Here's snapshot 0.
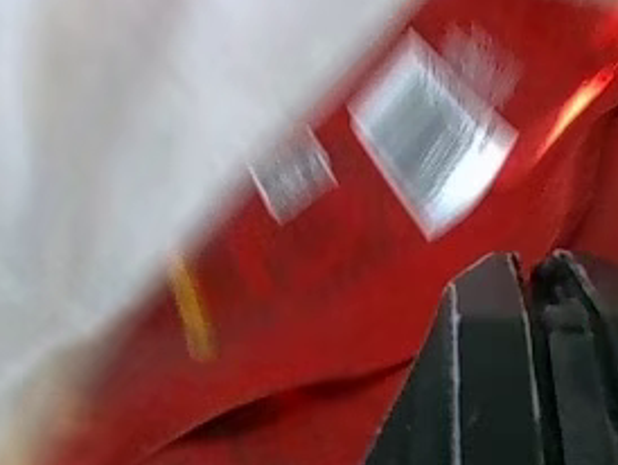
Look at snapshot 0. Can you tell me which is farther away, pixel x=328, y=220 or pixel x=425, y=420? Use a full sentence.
Between pixel x=328, y=220 and pixel x=425, y=420, the greater distance from the camera belongs to pixel x=328, y=220.

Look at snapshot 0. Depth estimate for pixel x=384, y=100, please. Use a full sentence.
From where the picture was taken, pixel x=384, y=100 is about 5.9in away.

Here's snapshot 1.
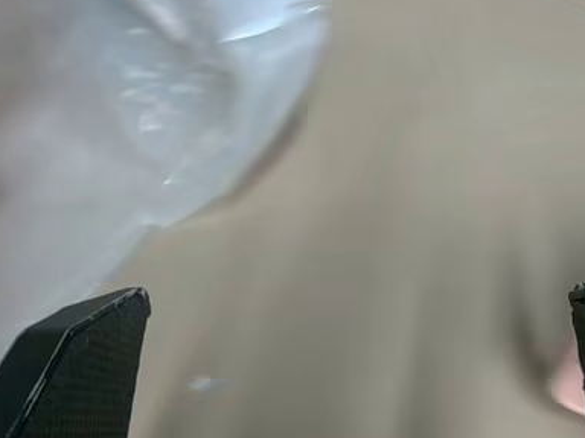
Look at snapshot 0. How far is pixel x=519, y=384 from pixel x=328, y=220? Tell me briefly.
The distance of pixel x=519, y=384 from pixel x=328, y=220 is about 3.4in.

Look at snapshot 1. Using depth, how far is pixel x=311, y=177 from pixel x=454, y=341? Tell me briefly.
Pixel x=454, y=341 lies at a distance from pixel x=311, y=177 of about 3.9in.

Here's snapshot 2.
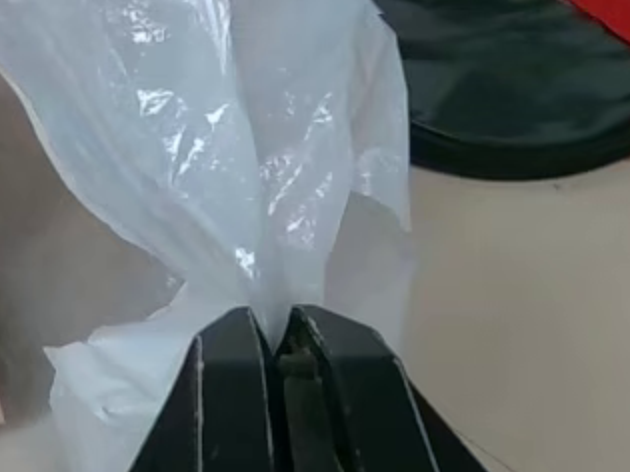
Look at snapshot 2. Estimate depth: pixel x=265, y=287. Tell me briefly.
Pixel x=265, y=287 has a depth from the camera of 4.0in.

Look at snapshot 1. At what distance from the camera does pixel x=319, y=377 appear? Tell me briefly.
Along the camera's viewing axis, pixel x=319, y=377 is 7.8in out.

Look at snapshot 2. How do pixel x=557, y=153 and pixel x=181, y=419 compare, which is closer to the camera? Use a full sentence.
When pixel x=557, y=153 and pixel x=181, y=419 are compared by distance to the camera, the closer is pixel x=181, y=419.

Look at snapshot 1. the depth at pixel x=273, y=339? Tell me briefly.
Pixel x=273, y=339 has a depth from the camera of 8.3in.

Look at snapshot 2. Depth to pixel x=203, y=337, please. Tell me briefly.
Pixel x=203, y=337 appears at a camera distance of 3.3in.

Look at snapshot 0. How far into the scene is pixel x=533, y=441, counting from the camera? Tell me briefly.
Looking through the camera, pixel x=533, y=441 is about 2.4in away.

